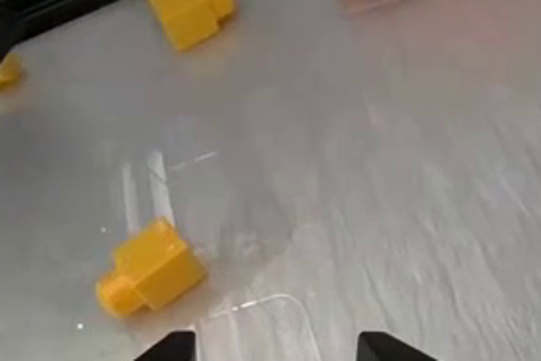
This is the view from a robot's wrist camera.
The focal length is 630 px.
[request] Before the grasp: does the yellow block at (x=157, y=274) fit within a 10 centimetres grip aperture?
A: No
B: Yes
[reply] B: Yes
